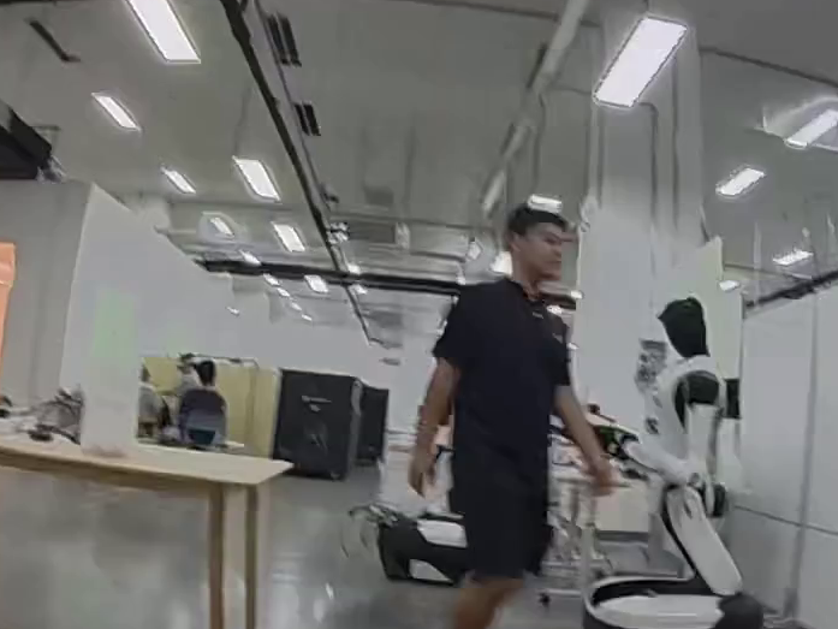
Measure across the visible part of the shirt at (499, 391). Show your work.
Physical size: about 57.4 cm
Edge pixels: (492, 452), (512, 280)
Apparent size = sqrt((512 - 492)^2 + (452 - 280)^2) = 173 px
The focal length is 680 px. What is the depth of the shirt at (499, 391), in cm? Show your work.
Depth = focal length * physical size / apparent size = 680 * 57.4 / 173 = 225.6 cm
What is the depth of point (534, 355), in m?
2.25
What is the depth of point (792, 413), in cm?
338.7
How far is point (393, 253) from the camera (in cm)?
934.2
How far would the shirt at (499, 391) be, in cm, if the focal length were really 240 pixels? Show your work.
Depth = focal length * physical size / apparent size = 240 * 57.4 / 173 = 79.6 cm
